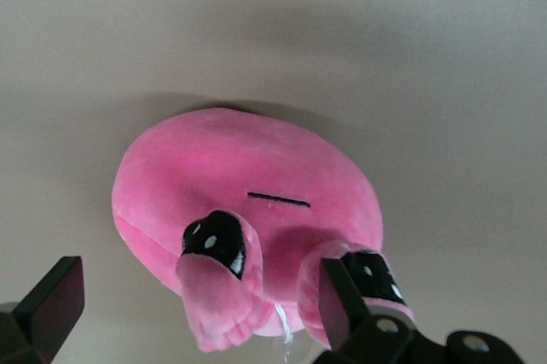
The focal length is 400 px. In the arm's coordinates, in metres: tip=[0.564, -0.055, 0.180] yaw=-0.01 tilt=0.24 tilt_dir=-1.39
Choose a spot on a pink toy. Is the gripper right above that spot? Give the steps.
Pink toy: pixel (233, 200)
Where the gripper would land: (201, 277)
Offset right in the image ~ 0.017 m
Offset up in the image ~ 0.005 m
Image right, in the arm's axes = (cos(yaw), sin(yaw)) = (cos(-0.01), sin(-0.01)) = (1.000, -0.010)
Image up, in the arm's axes = (-sin(yaw), cos(yaw)) = (0.010, 1.000)
Move = offset right * image right + offset up * image up = 0.017 * (1.000, -0.010) + 0.005 * (0.010, 1.000) = (0.017, 0.005) m
Goal = tip + move = (0.564, -0.055) + (0.017, 0.005) = (0.581, -0.050) m
Length of the move = sqrt(0.017**2 + 0.005**2) = 0.018 m
Lined up (within 0.02 m)? 0.018 < 0.02, so yes
